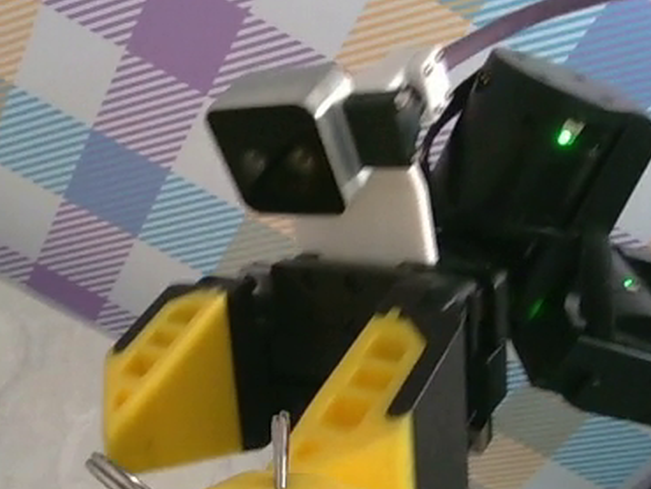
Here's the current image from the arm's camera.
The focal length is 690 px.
Query: Next: the surface at (x=646, y=201) or the surface at (x=592, y=85), which is closer to the camera?
Result: surface at (x=592, y=85)
Query: Is the surface at (x=23, y=18) or is the surface at (x=562, y=190) the farther one from the camera?
Result: surface at (x=23, y=18)
Query: Measure how far the surface at (x=23, y=18) and the surface at (x=646, y=201) are from each other. Give it in cm.
Result: 61.4
Query: Is the surface at (x=495, y=175) at a shallower depth than the surface at (x=122, y=268)? Answer yes or no.
Result: Yes
Query: Find the distance between the surface at (x=365, y=289) and the surface at (x=562, y=190). Give it in cm.
Result: 9.7
